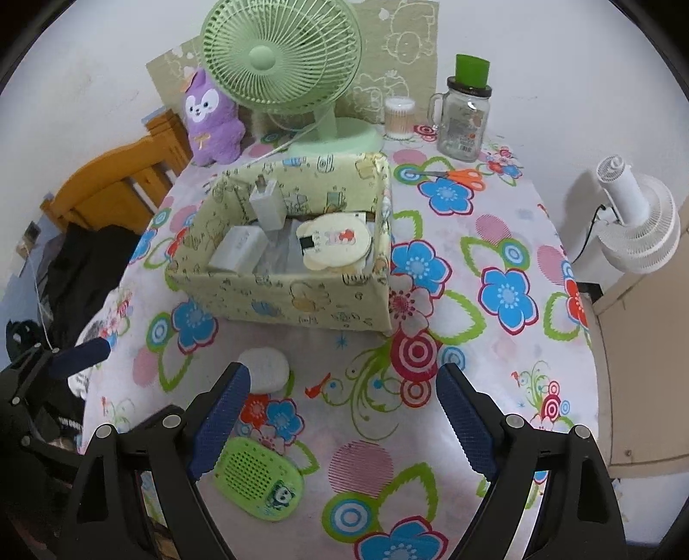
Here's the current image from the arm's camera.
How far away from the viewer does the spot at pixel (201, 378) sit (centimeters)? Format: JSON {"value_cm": 25.6}
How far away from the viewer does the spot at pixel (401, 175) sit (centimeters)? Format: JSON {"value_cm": 37.0}
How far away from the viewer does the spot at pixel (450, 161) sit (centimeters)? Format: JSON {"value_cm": 38.3}
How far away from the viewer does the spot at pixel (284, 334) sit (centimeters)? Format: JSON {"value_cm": 27.0}
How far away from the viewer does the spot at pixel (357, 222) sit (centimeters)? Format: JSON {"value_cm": 28.1}
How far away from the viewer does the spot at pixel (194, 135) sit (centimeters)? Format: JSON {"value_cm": 39.5}
